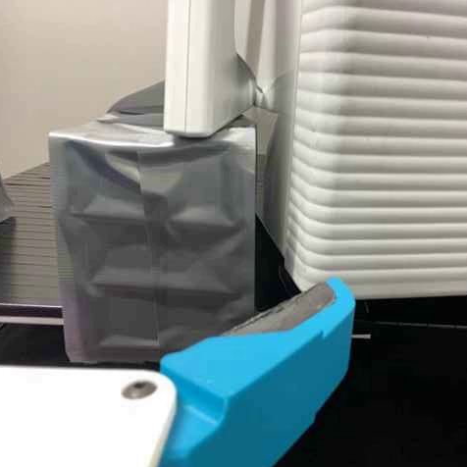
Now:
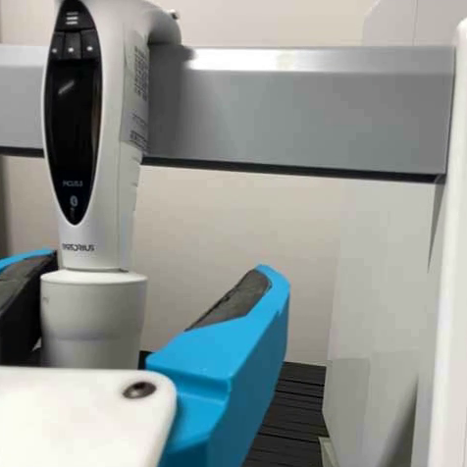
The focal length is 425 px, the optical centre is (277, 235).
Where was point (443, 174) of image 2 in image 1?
out of view
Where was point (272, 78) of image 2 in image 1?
out of view
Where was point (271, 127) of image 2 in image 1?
out of view
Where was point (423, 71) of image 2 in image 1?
out of view
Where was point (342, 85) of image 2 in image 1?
out of view
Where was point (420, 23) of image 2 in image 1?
out of view
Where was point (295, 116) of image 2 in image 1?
out of view
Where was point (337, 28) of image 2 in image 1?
out of view
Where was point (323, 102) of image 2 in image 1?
out of view
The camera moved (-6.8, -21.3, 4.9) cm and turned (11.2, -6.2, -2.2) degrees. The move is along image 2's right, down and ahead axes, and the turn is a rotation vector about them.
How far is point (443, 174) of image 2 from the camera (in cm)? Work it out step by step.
Match in image 1: out of view, so can't triangulate
Estimated depth ~ 16.0 cm
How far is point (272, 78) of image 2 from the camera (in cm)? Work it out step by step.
Match in image 1: out of view, so can't triangulate
Estimated depth ~ 17.2 cm
